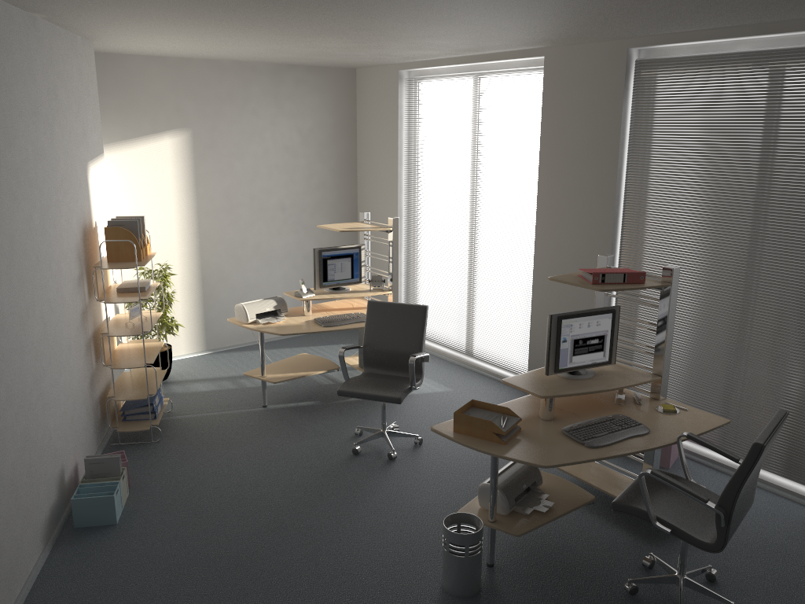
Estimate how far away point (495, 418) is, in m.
3.840
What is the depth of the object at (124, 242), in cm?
518.5
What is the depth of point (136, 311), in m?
5.338
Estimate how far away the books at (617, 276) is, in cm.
420.6
